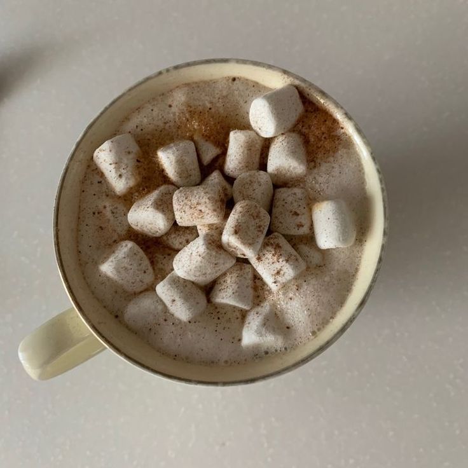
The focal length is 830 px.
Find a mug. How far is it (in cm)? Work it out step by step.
Pixel: (117, 338)
Opposite edges: (23, 366), (354, 122)
Size in pixels = √((354 − 23)² + (366 − 122)²) = 411 px
Actual size ≈ 11.2 cm
Depth = focal length × actual size ÷ size in pixels = 830 × 11.2 ÷ 411 = 22.6 cm
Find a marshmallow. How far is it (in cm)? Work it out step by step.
Pixel: (119, 162)
Opposite edges: (117, 136), (123, 194)
Size in pixels = √((123 − 117)² + (194 − 136)²) = 58 px
Actual size ≈ 1.6 cm
Depth = focal length × actual size ÷ size in pixels = 830 × 1.6 ÷ 58 = 22.9 cm
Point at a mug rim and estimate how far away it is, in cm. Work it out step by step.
Pixel: (310, 355)
Opposite edges: (84, 320), (361, 134)
Size in pixels = √((361 − 84)² + (320 − 134)²) = 334 px
Actual size ≈ 8.9 cm
Depth = focal length × actual size ÷ size in pixels = 830 × 8.9 ÷ 334 = 22.1 cm
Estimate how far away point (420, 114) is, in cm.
26.4
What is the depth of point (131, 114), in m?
0.24
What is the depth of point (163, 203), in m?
0.23
